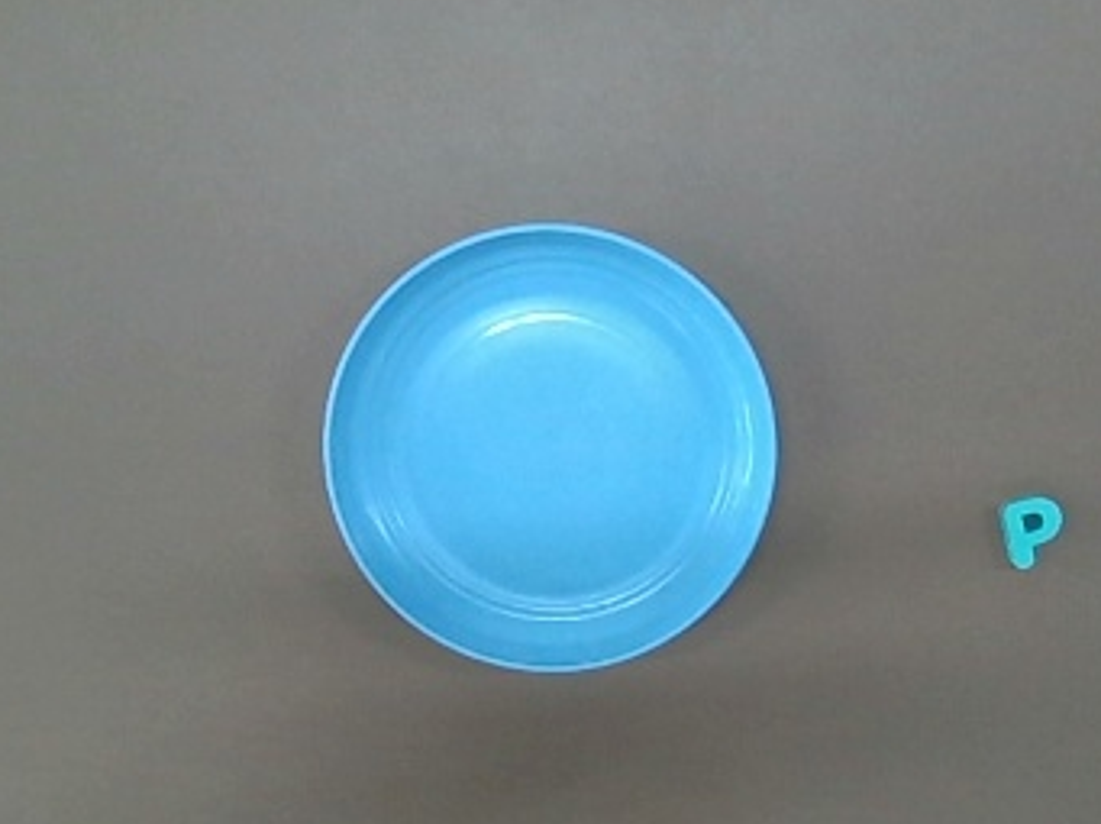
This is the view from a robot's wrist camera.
**Let me know the depth of the blue plate at (x=553, y=437). Measure in m.**
0.563 metres

**How much is the width of the blue plate at (x=553, y=437)? Measure in m.**
0.198 metres

